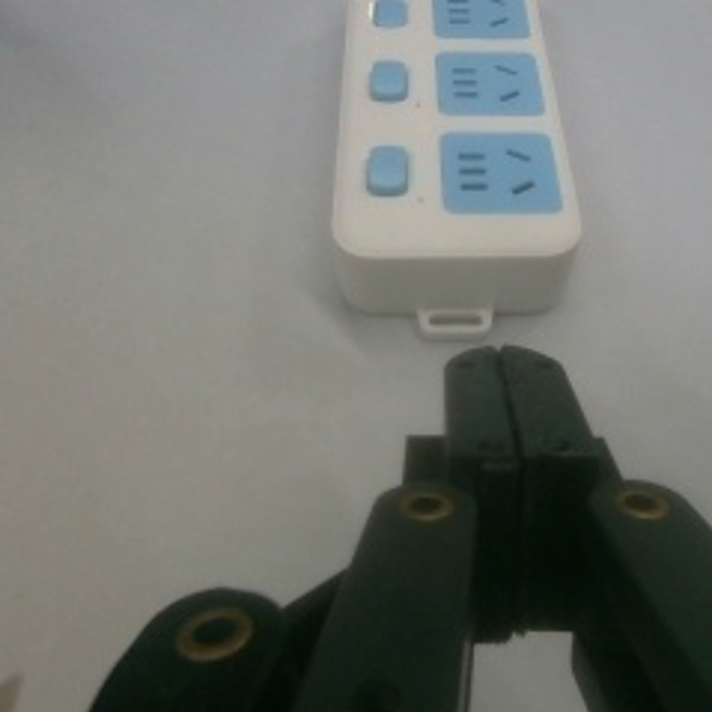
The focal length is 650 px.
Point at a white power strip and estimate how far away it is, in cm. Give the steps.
Location: (457, 221)
Opposite edges: (338, 169), (567, 169)
Span in pixels = 567 - 338 = 229 px
Actual span: about 7.0 cm
Depth = focal length * actual span / span in pixels = 650 * 7.0 / 229 = 19.9 cm
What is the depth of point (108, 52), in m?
0.266
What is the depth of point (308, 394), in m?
0.187
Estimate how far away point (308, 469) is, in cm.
17.6
